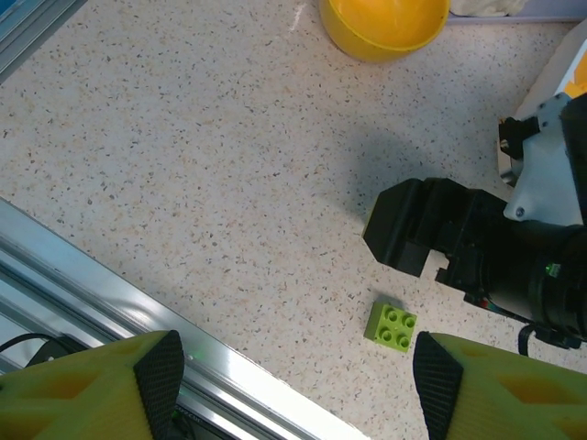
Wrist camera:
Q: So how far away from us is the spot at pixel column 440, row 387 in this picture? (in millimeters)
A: 78 millimeters
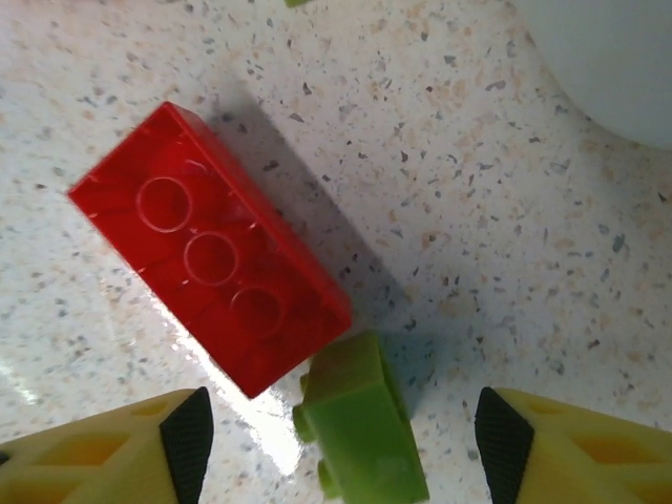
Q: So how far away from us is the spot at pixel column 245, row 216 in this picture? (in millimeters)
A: 94 millimeters
